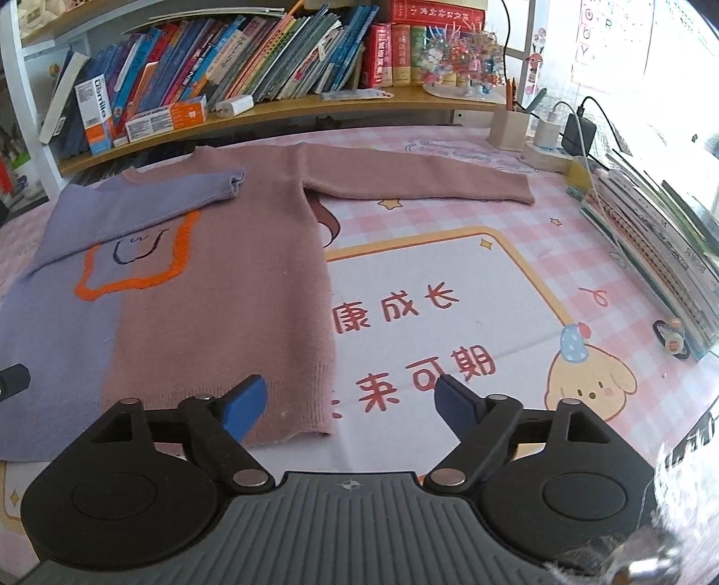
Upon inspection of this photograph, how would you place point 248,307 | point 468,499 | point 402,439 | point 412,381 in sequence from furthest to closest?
1. point 248,307
2. point 412,381
3. point 402,439
4. point 468,499

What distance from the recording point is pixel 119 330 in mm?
228

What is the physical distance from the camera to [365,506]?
1.93 inches

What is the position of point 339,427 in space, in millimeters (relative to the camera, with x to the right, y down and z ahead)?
(-5, 77, 192)

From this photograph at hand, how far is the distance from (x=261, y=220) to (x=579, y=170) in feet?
1.473

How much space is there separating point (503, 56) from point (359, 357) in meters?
0.652

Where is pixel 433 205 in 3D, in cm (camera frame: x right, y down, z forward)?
(9.4, -10.4, 35.1)

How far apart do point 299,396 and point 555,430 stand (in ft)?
0.497

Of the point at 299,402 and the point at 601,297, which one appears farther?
the point at 601,297

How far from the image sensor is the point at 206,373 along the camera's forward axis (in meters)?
0.206

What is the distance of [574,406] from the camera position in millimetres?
77

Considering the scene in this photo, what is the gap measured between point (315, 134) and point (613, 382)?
517 millimetres

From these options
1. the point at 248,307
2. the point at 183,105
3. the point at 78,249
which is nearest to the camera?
the point at 248,307

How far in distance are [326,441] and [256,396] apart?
8.8 centimetres

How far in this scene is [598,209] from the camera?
1.080ft

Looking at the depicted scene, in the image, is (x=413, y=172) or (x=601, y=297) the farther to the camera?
(x=413, y=172)

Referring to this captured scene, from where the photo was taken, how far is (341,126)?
0.682 m

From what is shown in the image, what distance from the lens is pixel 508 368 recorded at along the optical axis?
215 mm

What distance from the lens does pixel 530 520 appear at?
4.0 cm

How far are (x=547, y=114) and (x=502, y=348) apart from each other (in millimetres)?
428

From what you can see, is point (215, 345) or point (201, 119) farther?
point (201, 119)

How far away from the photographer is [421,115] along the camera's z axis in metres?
0.773

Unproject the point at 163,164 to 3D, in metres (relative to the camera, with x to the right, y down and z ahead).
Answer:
(-0.299, -0.219, 0.454)
